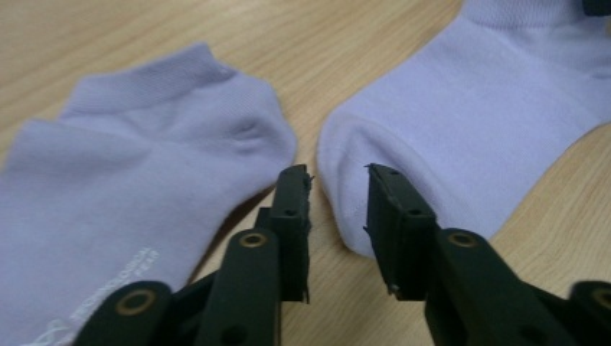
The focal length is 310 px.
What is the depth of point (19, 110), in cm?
13.1
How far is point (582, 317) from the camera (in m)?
0.055
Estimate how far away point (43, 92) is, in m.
0.135
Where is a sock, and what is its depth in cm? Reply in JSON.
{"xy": [471, 117], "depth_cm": 14.8}
